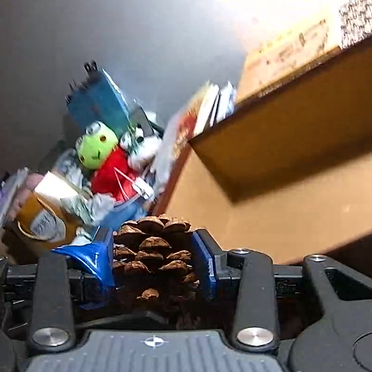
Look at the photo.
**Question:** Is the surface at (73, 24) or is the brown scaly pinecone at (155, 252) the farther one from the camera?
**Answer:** The surface at (73, 24).

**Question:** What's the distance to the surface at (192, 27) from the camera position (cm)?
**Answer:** 76.4 centimetres.

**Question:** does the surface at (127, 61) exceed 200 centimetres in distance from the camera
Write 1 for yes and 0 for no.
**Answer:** 0

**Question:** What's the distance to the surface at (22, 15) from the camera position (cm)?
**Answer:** 87.5 centimetres.

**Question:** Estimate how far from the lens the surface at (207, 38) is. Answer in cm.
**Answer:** 77.5 centimetres.

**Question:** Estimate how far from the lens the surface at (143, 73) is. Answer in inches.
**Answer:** 36.1 inches.

